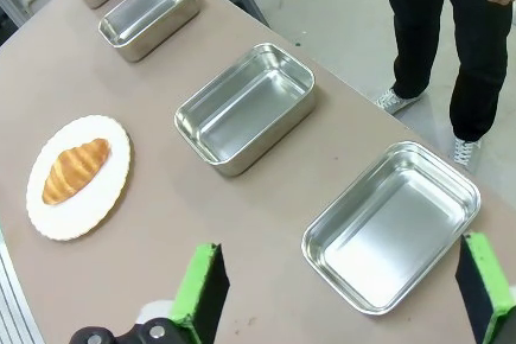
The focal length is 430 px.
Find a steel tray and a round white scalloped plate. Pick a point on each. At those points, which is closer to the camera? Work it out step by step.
Steel tray: pixel (396, 221), depth: about 50.1 cm
Round white scalloped plate: pixel (67, 221), depth: about 57.1 cm
Depths: 50.1 < 57.1
Answer: steel tray
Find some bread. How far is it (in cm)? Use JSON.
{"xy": [77, 165], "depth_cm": 59.6}
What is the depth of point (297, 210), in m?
0.53
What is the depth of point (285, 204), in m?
0.54
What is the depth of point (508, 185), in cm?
139.0
